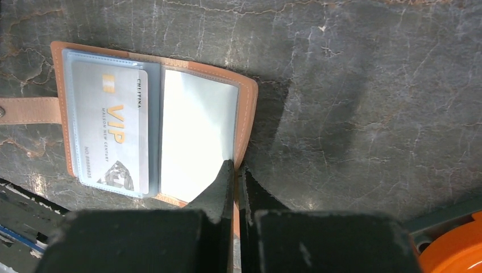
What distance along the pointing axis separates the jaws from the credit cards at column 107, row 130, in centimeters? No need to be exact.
3 cm
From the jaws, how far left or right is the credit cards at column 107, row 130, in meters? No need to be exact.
0.09 m left
